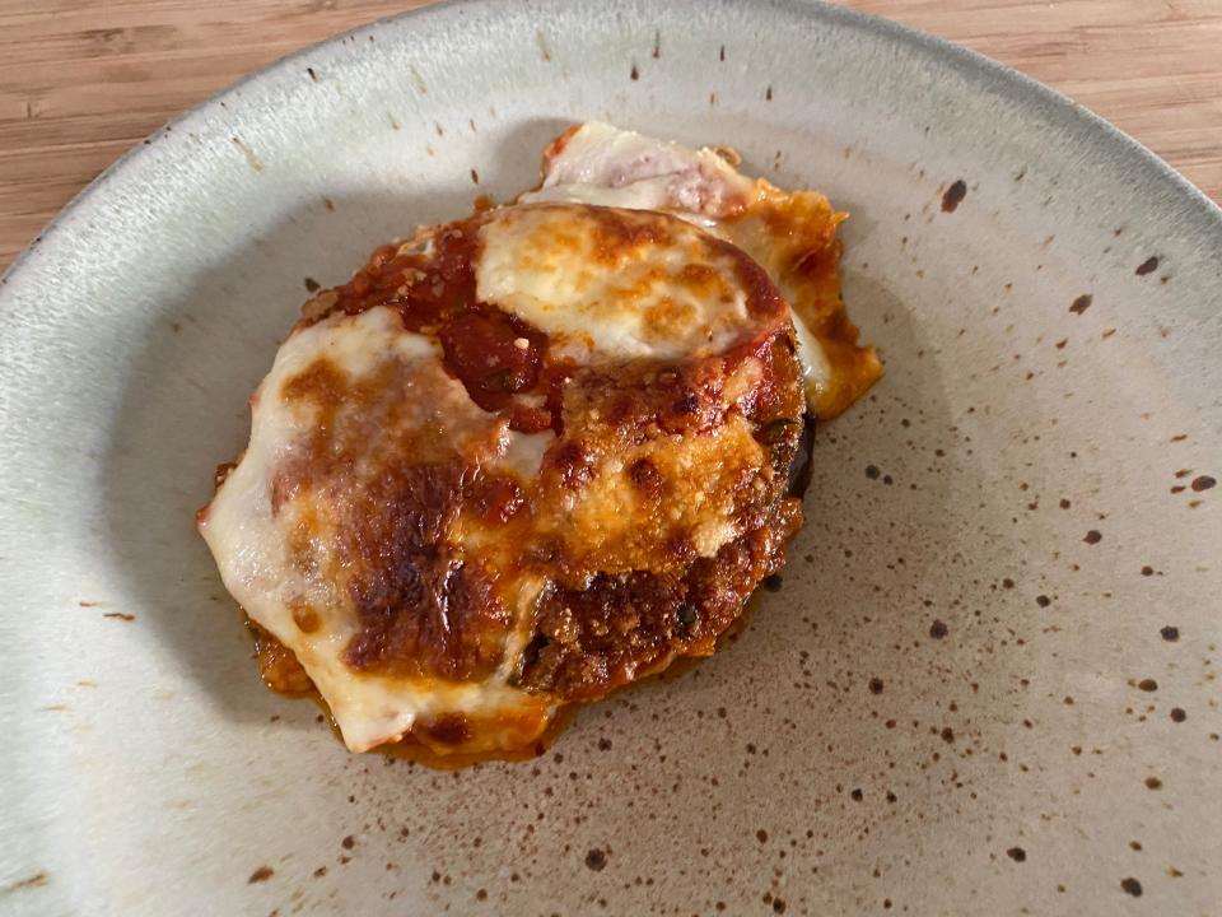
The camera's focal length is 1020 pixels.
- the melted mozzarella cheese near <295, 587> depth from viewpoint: 17 centimeters
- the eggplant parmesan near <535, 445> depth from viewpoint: 17 centimeters
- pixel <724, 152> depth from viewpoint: 22 centimeters
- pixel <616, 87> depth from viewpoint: 22 centimeters
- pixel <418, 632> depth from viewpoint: 17 centimeters
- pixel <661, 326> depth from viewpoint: 18 centimeters
